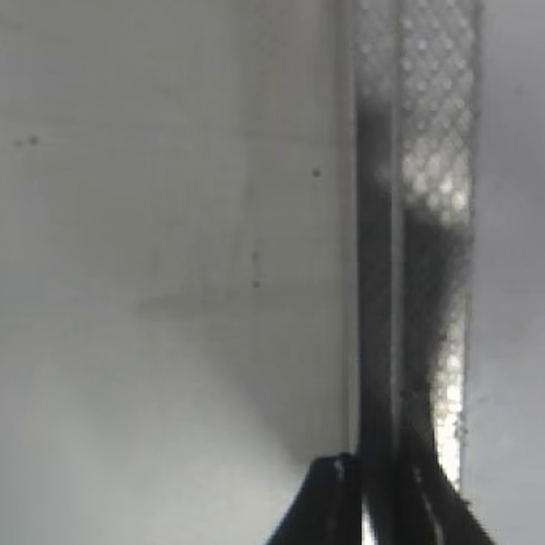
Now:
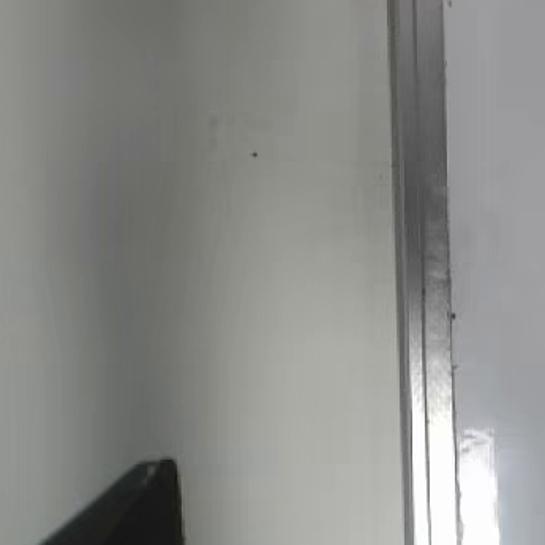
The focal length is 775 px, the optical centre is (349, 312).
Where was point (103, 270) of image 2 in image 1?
out of view
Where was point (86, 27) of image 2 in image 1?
out of view
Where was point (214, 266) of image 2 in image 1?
out of view
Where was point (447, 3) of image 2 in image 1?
out of view
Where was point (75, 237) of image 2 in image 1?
out of view
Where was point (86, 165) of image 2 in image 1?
out of view
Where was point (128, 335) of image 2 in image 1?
out of view
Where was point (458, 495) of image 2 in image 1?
out of view
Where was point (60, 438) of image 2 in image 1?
out of view
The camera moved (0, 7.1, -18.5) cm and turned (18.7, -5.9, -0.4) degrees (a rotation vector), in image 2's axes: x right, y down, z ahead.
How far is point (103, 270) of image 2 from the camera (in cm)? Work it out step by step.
In image 1: out of view, so can't triangulate
Depth ≈ 30.7 cm
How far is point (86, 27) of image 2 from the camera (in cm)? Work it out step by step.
In image 1: out of view, so can't triangulate
Depth ≈ 30.2 cm
